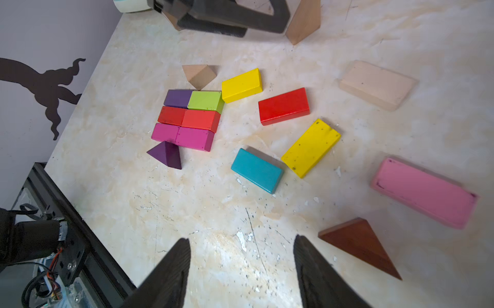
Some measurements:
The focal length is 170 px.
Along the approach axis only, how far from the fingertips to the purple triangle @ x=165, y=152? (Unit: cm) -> Approximately 16.8 centimetres.
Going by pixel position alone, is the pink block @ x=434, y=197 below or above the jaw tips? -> In the photo, the pink block @ x=434, y=197 is above the jaw tips.
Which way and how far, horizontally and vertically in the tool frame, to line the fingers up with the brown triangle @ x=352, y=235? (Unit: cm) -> It's 9.5 centimetres right and 4.1 centimetres down in the gripper's frame.
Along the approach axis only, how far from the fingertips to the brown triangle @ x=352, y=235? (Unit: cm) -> Approximately 3.9 centimetres.
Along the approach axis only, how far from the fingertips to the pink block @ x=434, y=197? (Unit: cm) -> Approximately 5.1 centimetres.
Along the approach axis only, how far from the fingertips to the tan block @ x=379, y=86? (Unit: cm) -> Approximately 13.0 centimetres.
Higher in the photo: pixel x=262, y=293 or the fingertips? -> In the photo, the fingertips appear higher than pixel x=262, y=293.
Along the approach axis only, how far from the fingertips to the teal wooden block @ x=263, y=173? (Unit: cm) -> Approximately 10.9 centimetres.
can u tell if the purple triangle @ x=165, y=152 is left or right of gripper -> Pretty sure it's left.
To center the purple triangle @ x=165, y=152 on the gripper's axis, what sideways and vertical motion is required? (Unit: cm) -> Shift 11.6 centimetres left and 3.4 centimetres down.
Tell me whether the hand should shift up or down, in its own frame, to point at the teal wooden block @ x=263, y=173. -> Go down.
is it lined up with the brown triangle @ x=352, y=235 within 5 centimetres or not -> nope
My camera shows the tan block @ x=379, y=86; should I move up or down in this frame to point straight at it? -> Move the hand up.
